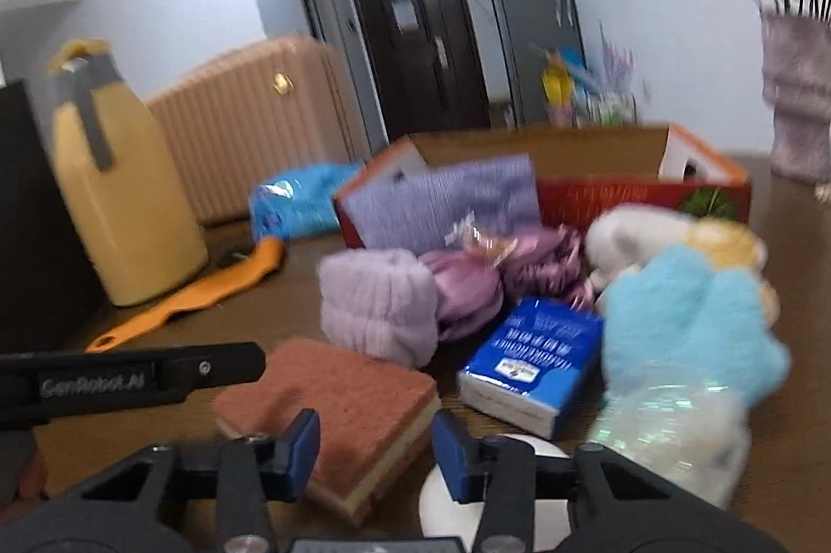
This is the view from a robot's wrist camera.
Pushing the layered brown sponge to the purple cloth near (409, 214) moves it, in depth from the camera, farther
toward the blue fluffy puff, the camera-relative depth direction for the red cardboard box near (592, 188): closer
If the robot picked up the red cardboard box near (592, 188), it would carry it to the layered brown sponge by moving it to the left in the frame.
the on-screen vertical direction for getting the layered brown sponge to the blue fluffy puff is up
